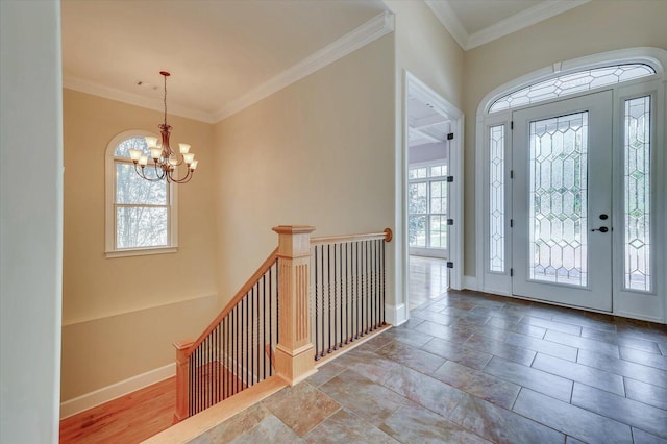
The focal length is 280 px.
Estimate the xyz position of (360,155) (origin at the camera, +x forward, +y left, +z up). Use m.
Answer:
(3.17, -0.30, 0.74)

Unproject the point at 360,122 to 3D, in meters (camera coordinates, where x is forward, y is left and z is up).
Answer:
(3.15, -0.30, 1.11)

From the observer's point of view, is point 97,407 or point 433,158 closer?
point 97,407

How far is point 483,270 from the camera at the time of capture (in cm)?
391

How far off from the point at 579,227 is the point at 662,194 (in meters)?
0.70

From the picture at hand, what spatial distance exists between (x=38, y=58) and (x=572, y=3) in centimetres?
466

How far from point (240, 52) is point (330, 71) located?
3.94 ft

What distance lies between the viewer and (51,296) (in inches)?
33.2

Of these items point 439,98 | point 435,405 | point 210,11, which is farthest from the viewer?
point 439,98

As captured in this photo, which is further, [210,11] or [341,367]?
[210,11]

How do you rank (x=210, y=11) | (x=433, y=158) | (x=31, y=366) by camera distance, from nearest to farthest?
1. (x=31, y=366)
2. (x=210, y=11)
3. (x=433, y=158)

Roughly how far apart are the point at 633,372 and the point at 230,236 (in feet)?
17.7

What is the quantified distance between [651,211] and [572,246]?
73cm

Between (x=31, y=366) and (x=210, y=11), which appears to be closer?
(x=31, y=366)

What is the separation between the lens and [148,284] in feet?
16.3

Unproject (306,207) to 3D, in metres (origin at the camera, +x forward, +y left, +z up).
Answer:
(3.88, 0.36, 0.19)

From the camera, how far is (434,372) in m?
2.01

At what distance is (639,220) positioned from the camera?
9.53ft

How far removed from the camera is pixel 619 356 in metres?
2.18

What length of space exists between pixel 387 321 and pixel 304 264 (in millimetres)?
1360

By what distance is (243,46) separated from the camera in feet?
11.5

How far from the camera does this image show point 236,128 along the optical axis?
17.2ft

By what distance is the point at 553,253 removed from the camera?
341 centimetres
